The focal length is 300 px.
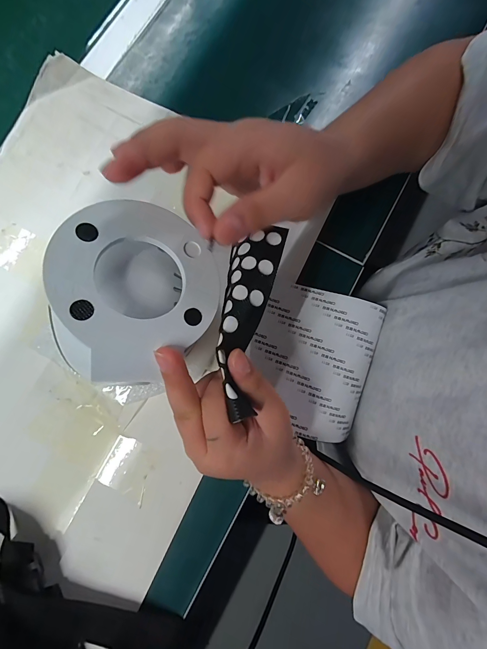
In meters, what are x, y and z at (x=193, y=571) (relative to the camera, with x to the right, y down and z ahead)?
(-0.043, 0.210, 0.253)

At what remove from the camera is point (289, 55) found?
344 mm

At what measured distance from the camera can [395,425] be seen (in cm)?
24.4

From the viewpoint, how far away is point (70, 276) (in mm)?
151

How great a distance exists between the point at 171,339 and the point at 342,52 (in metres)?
0.396

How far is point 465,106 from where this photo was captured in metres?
0.225

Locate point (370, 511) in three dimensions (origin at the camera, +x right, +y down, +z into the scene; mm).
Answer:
(109, 161, 255)

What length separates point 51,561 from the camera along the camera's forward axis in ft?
0.828

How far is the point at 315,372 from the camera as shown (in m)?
0.274

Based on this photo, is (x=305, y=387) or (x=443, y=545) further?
(x=305, y=387)

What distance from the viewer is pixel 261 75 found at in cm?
34.2

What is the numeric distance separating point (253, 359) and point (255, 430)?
0.102 metres

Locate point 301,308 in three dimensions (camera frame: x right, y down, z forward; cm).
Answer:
(5.6, -1.5, 28.7)

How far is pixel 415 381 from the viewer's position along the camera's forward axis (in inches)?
9.41

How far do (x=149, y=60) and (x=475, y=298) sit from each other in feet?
1.379

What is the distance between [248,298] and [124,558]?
249 millimetres

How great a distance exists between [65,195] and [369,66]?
0.371m

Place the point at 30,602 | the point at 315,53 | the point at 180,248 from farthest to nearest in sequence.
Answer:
the point at 315,53
the point at 30,602
the point at 180,248

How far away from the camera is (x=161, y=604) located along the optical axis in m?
0.248

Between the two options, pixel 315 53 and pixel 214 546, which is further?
pixel 315 53

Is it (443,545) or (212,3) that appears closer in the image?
(443,545)

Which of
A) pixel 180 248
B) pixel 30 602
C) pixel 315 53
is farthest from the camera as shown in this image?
pixel 315 53

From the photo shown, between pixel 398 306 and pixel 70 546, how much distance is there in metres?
0.362
